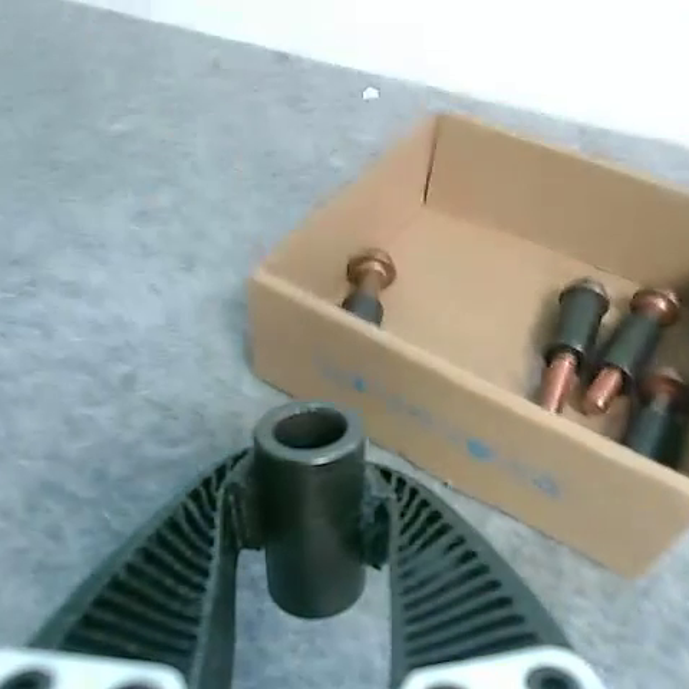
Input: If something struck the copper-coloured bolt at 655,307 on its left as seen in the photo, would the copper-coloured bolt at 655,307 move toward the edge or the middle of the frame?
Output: the edge
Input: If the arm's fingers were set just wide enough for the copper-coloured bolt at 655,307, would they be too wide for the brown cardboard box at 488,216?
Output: no
